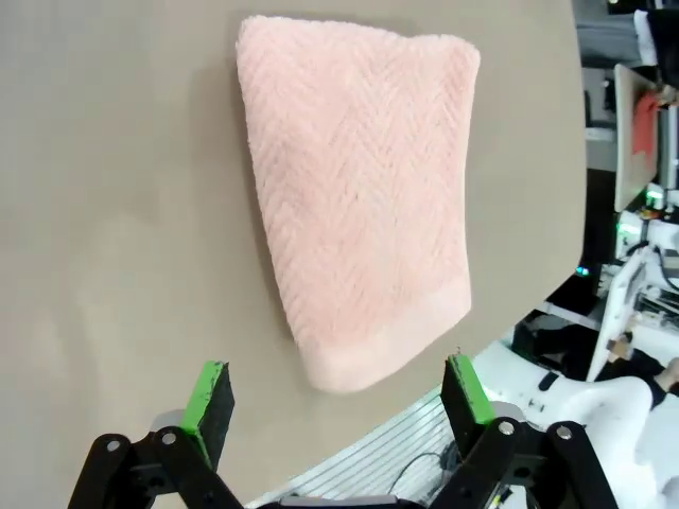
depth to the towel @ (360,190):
24.5 centimetres
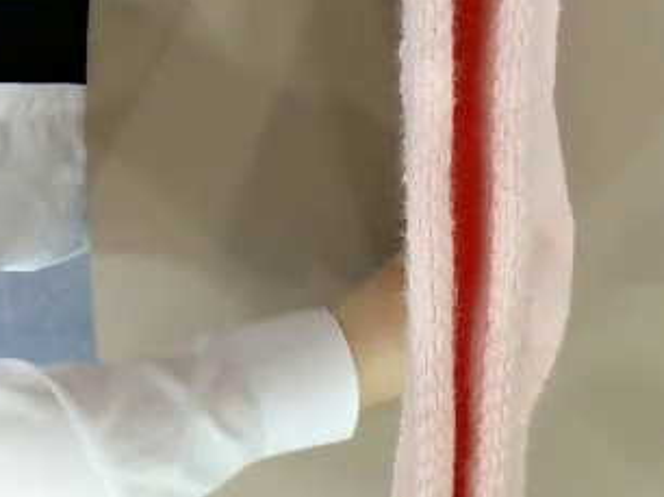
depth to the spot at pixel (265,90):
57.0 centimetres
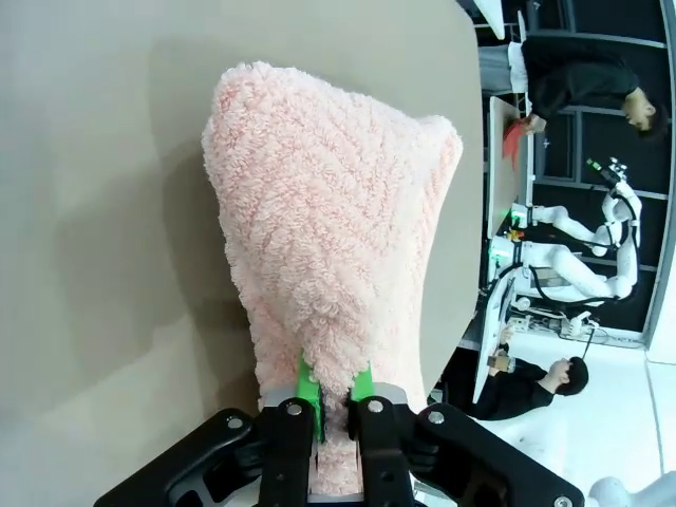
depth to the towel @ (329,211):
12.5 centimetres
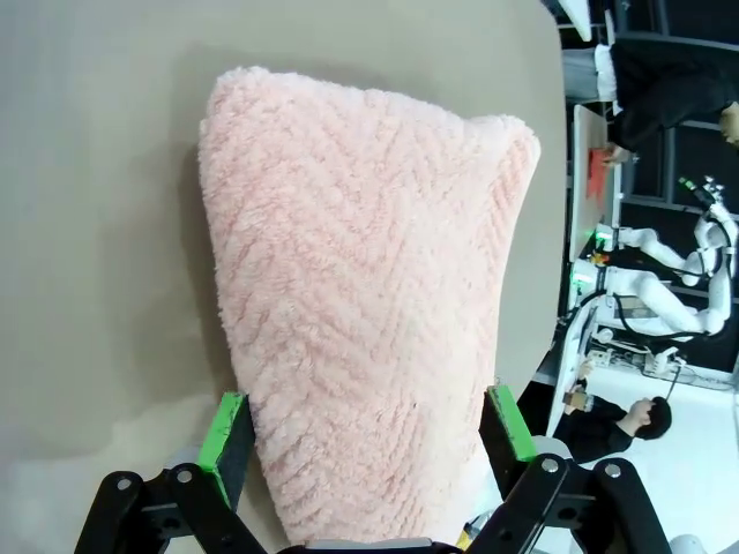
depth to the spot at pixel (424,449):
17.4 centimetres
